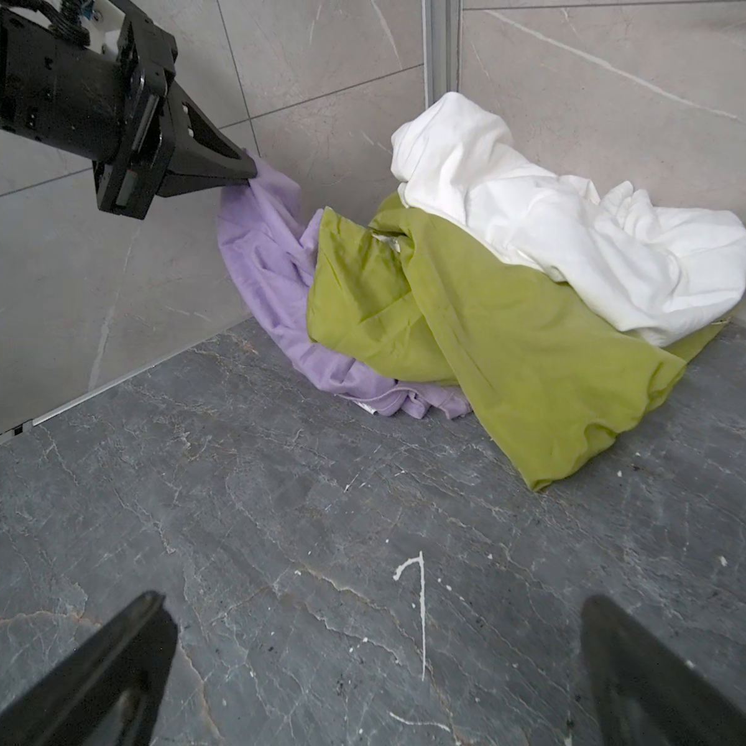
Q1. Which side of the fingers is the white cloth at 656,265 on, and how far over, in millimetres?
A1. right by 244 mm

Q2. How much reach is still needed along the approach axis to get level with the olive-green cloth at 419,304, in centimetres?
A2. 24.7 cm

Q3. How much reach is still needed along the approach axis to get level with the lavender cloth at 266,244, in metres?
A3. 0.297 m

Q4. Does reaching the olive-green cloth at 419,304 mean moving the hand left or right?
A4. right

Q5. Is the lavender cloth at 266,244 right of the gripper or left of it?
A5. left

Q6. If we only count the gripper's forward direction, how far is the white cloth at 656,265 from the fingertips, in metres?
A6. 0.294 m

